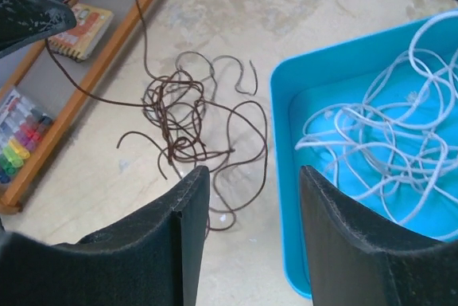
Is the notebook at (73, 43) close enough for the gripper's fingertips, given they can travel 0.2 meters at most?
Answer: Nope
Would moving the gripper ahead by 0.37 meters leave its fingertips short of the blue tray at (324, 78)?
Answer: Nope
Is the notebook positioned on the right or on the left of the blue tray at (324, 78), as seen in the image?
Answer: Left
